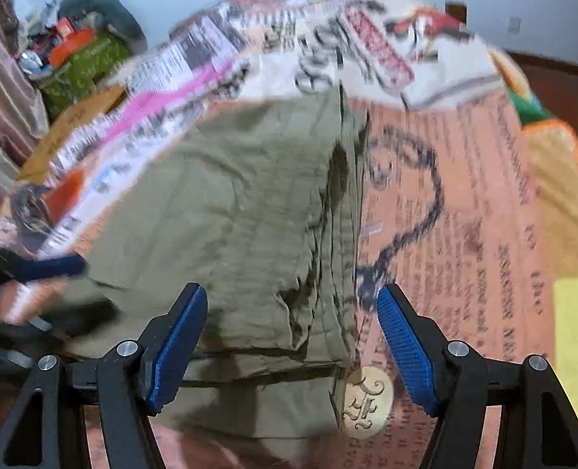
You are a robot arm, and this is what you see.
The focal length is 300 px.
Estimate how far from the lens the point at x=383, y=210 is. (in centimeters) 21.8 cm
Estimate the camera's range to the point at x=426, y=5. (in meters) 0.394 m
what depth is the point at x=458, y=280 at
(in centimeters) 18.2 cm
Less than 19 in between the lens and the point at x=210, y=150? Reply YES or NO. YES
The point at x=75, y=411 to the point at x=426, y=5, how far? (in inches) 26.6 in
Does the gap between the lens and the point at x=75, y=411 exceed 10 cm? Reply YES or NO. NO
